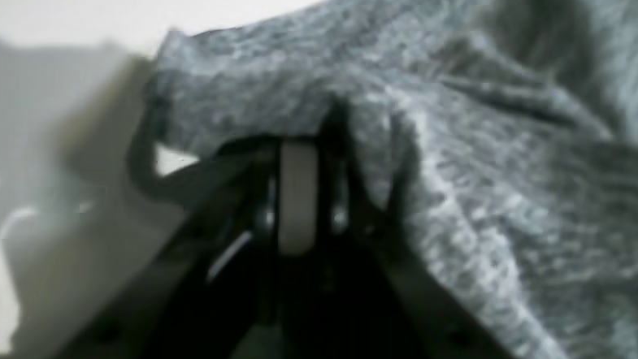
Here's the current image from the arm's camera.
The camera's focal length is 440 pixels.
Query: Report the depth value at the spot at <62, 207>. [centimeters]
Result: 10.8 cm or so.
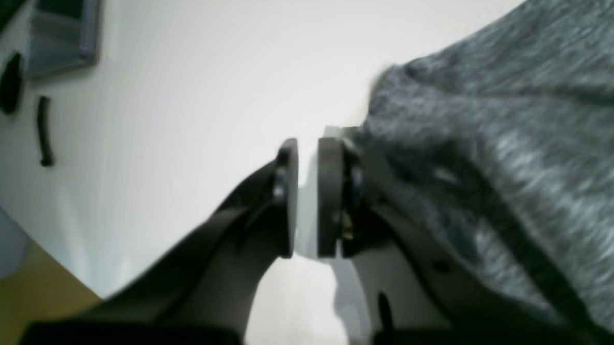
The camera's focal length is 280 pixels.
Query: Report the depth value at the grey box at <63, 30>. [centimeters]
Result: 37.9 cm or so.
